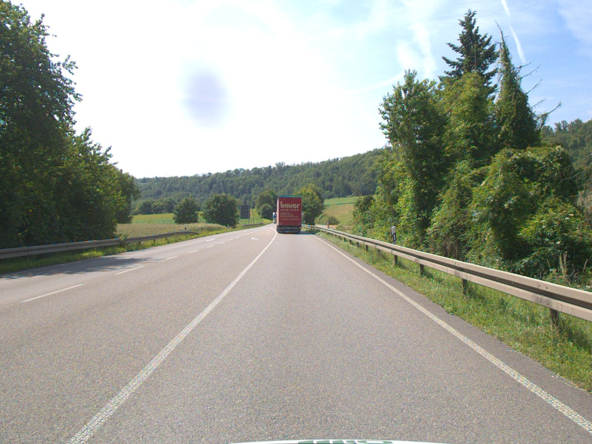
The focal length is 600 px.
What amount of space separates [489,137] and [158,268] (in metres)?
17.4

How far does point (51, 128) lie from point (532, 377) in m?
23.8

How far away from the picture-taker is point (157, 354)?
6.82 meters

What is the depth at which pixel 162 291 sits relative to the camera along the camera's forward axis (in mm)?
12859

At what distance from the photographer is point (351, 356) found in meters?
6.72

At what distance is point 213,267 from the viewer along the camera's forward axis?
19.4 metres

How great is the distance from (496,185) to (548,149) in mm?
5655

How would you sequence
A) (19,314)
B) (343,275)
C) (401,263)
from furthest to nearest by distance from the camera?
(401,263) → (343,275) → (19,314)

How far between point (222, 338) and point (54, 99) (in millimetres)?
22131

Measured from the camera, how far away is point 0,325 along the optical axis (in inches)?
354

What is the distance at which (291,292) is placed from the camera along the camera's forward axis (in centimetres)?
1273

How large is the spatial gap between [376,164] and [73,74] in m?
24.3

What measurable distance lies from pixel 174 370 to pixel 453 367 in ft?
9.55

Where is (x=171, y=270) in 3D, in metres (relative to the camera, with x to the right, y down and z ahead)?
(-3.81, 1.43, 18.47)

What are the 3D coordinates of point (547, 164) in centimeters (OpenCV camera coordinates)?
(1087, -235, 2548)

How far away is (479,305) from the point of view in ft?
32.5

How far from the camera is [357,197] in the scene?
6261 centimetres

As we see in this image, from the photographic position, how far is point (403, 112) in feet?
99.1

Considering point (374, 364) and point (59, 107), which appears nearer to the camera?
point (374, 364)

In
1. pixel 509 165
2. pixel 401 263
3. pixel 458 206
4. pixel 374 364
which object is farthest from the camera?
pixel 458 206

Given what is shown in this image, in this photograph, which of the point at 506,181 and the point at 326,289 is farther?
the point at 506,181

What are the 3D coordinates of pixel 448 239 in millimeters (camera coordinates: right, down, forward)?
(6772, 746, 26239)
